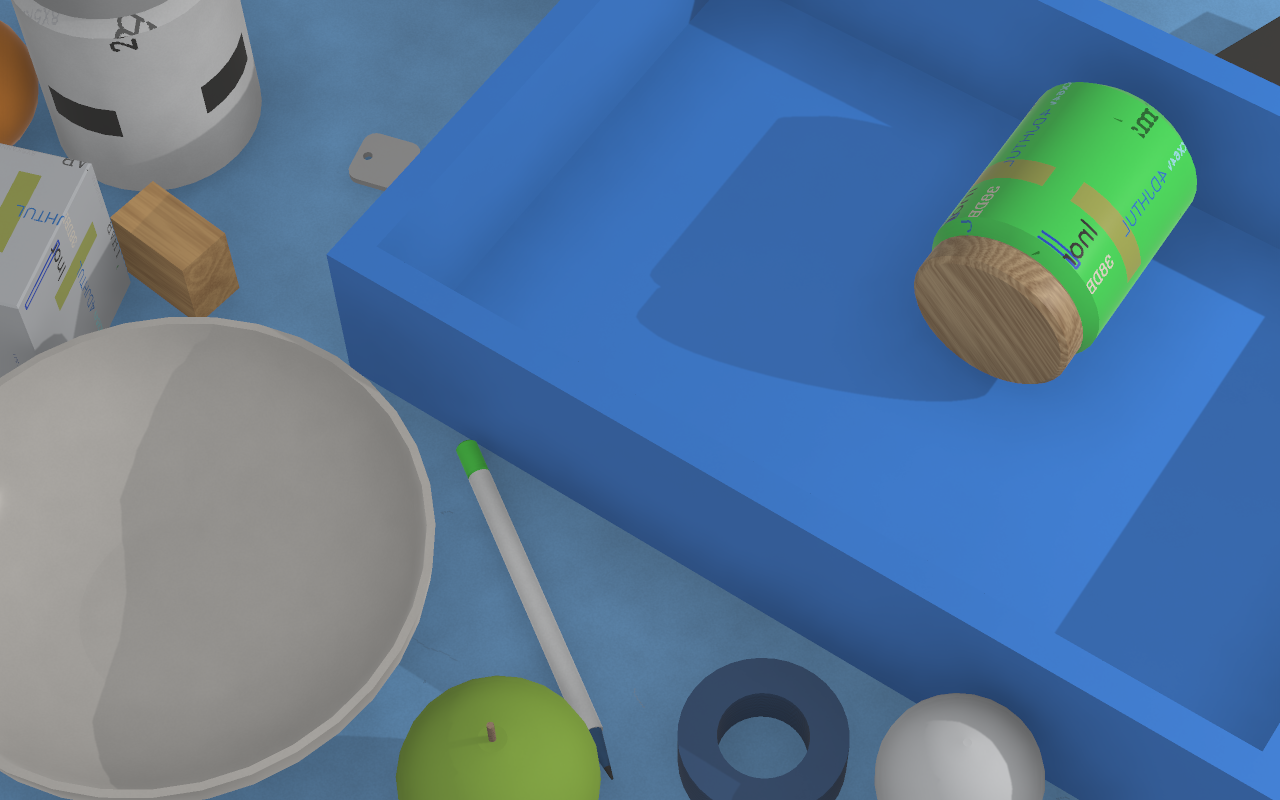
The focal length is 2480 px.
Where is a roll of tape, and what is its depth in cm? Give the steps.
Position in the image: (762, 698)
Edges: (678, 729), (848, 729)
Size in the image = 848 - 678 = 170 px
Actual size ≈ 5.8 cm
Distance from the camera = focal length × actual size / size in the image = 2480 × 5.8 / 170 = 84.6 cm
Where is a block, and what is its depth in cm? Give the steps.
Position in the image: (175, 251)
Edges: (119, 209), (231, 294)
Size in the image = √((231 - 119)² + (294 - 209)²) = 141 px
Actual size ≈ 5.4 cm
Distance from the camera = focal length × actual size / size in the image = 2480 × 5.4 / 141 = 95.0 cm
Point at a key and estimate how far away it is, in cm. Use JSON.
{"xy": [381, 161], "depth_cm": 100.7}
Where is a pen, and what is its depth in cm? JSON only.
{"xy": [531, 594], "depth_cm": 89.3}
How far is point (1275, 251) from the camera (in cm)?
97.6
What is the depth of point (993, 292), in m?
0.899
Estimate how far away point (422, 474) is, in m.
0.869
